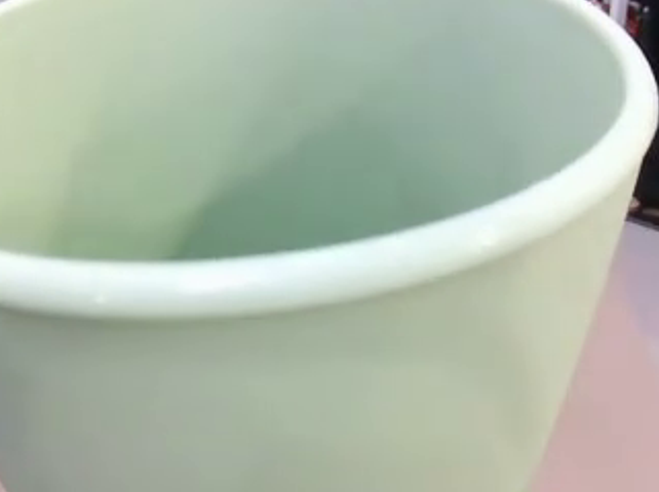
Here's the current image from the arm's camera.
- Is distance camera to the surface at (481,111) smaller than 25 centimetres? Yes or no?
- yes
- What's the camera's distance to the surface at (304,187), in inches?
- 4.8 inches
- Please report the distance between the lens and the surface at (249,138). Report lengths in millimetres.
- 118 millimetres
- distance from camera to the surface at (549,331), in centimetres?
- 6.5 centimetres
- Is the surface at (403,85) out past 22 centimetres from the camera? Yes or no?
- no
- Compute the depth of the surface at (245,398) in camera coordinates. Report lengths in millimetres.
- 56 millimetres
